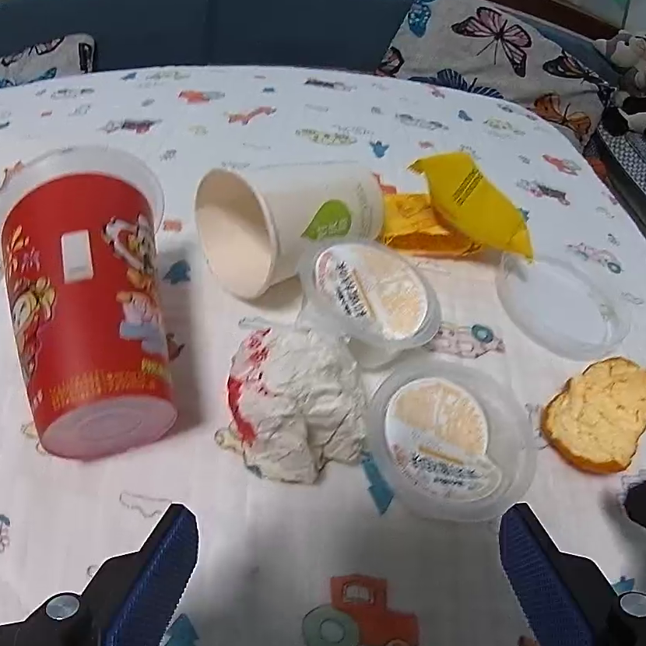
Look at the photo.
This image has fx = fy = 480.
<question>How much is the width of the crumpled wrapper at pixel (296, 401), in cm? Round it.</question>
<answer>5 centimetres, roughly.</answer>
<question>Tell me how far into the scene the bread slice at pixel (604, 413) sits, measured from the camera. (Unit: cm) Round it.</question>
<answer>It's 22 centimetres away.</answer>
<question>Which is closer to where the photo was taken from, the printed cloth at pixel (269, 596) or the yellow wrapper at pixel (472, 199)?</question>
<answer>the printed cloth</answer>
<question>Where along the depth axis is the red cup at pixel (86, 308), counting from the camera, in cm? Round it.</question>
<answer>I'd say 15 centimetres.</answer>
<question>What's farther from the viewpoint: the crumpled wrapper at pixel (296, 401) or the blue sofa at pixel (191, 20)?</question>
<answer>I'd go with the blue sofa.</answer>
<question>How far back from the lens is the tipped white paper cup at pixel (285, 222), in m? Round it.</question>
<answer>I'd say 0.20 metres.</answer>
